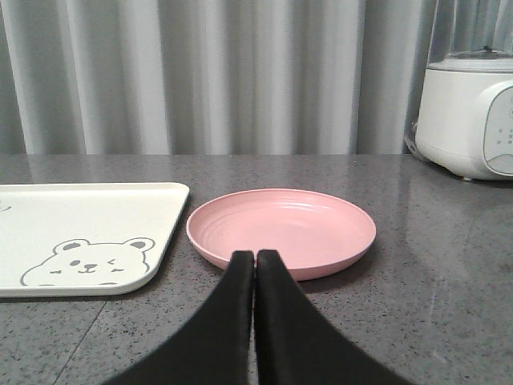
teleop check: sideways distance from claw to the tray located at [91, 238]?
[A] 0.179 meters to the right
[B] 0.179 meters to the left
[B] 0.179 meters to the left
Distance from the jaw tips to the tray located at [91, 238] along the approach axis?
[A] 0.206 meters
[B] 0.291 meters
[B] 0.291 meters
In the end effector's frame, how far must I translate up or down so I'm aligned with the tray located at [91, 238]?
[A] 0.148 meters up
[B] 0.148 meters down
[B] 0.148 meters down
